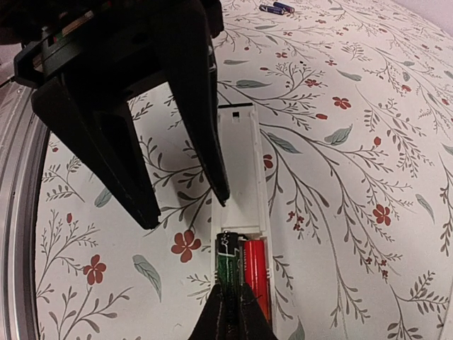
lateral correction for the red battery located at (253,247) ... Right
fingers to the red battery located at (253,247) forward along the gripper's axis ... 0.7in
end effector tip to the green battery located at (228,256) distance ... 0.6in
